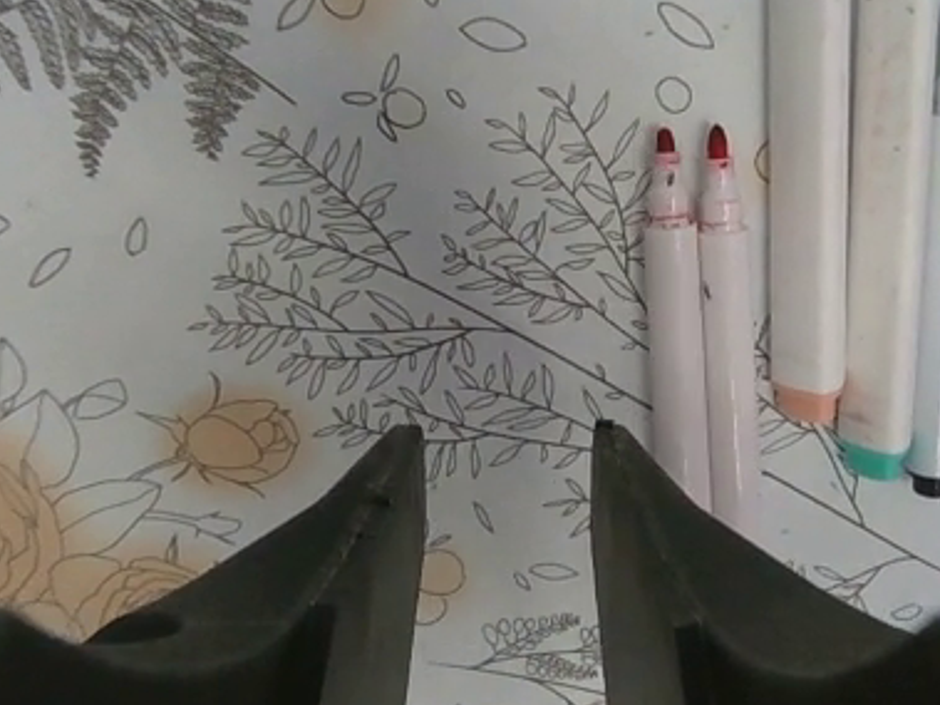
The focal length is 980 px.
The pens at (807, 88) has a depth from the camera of 0.16 metres.
The off-center distance of the pens at (807, 88) from the gripper centerline is 0.05 metres right.
